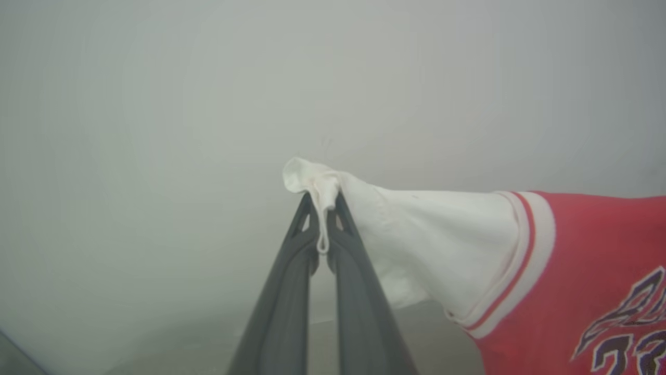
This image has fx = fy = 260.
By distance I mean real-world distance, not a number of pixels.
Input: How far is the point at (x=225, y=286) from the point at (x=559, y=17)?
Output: 69 cm
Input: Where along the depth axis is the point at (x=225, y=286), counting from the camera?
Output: 49 cm
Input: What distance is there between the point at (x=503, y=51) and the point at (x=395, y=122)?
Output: 18 cm
